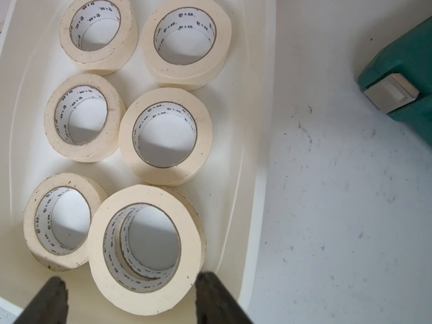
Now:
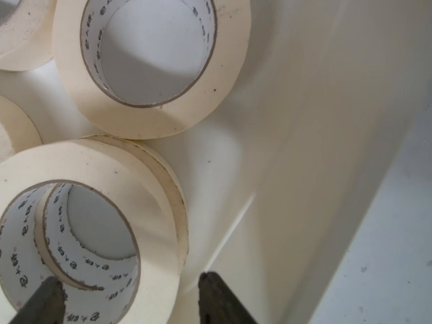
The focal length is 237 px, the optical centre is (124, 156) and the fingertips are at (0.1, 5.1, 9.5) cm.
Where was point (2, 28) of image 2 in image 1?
[93, 141]
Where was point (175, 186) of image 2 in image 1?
[192, 205]
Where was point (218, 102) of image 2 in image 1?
[205, 159]
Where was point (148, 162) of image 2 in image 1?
[176, 195]
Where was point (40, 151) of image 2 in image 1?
[122, 191]
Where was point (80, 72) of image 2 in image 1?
[134, 155]
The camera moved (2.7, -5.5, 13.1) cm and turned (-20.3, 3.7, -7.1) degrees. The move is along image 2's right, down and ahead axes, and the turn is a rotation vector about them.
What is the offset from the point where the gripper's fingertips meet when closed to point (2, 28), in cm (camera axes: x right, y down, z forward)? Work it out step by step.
In image 1: (93, 141)
Lens distortion: small
With the camera's turn undone = (93, 141) rotated by (20.3, -3.7, 7.1) degrees = (81, 45)
Parallax in x = 81 - 2 = 79 px
Pixels from centre = 81 - 124 = -43 px
Depth = (focal length × move right - pixels from centre × move ahead) / parallax = (237 × 2.7 - (-43) × 13.1) / 79 = (639.9 - (-563.3)) / 79 = 1203.2 / 79 = 15.2 cm
Right of the camera ≈ -7.9 cm
Down from the camera ≈ -7.7 cm
From the fingertips = (right, down, depth) - fingertips = (-7.9, -7.7, 15.2) - (0.1, 5.1, 9.5) = (-8.0, -12.8, 5.7) cm
Between the fingers? no
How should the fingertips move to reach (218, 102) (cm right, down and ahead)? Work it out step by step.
In image 1: (205, 159)
Lens distortion: small
With the camera's turn undone = (205, 159) rotated by (20.3, -3.7, 7.1) degrees = (196, 83)
Parallax in x = 196 - 218 = -22 px
Pixels from centre = 196 - 124 = 72 px
Depth = (focal length × move right - pixels from centre × move ahead) / parallax = (237 × 2.7 - 72 × 13.1) / (-22) = (639.9 - 943.2) / (-22) = -303.3 / (-22) = 13.8 cm
Right of the camera ≈ 5.5 cm
Down from the camera ≈ -2.9 cm
From the fingertips = (right, down, depth) - fingertips = (5.5, -2.9, 13.8) - (0.1, 5.1, 9.5) = (5.4, -8.0, 4.3) cm
Between the fingers? no
